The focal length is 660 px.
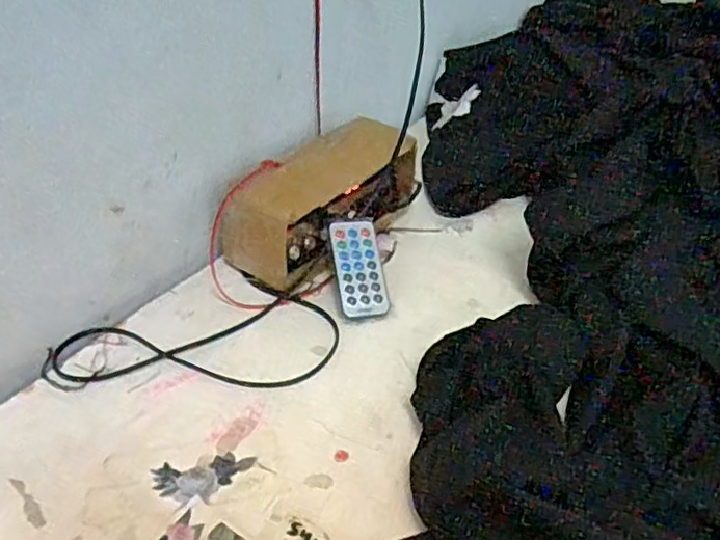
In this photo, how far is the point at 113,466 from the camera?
0.419 meters

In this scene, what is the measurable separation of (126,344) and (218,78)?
0.712 feet

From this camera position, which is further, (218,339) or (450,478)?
(218,339)

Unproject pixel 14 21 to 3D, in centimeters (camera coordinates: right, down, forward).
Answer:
(-20.2, -14.5, 38.7)

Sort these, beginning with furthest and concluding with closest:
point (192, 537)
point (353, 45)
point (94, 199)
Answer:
1. point (353, 45)
2. point (94, 199)
3. point (192, 537)

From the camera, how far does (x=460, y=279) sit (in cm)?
57.4

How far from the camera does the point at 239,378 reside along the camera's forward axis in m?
0.480

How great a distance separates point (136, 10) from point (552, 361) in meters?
0.377

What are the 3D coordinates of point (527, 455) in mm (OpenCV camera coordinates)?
(112, 124, 446)

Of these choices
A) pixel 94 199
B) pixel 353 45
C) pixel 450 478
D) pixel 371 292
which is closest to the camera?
pixel 450 478

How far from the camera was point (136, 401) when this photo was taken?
0.456 metres

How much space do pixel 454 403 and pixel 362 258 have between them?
0.494ft

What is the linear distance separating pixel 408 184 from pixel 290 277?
0.504 ft

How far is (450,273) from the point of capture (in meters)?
0.581

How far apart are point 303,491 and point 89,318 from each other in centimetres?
21.4

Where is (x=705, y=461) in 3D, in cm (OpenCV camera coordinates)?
(22.8, 12.6, 43.7)

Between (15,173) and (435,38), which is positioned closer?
(15,173)

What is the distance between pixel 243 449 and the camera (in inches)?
17.13

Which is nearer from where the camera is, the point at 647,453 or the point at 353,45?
the point at 647,453

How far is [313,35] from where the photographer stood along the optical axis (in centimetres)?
58.7

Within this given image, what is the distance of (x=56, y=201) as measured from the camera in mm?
447

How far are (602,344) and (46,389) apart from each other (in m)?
0.393

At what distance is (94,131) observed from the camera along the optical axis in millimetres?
454
